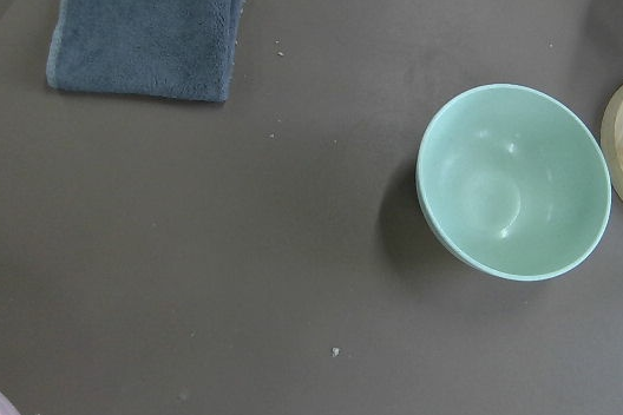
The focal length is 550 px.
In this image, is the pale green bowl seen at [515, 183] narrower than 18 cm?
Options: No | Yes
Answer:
Yes
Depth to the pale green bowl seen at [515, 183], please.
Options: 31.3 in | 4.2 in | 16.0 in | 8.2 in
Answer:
16.0 in
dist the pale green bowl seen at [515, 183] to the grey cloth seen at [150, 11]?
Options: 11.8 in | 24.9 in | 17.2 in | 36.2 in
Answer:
11.8 in
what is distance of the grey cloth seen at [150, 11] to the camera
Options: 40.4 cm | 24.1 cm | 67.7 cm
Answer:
40.4 cm
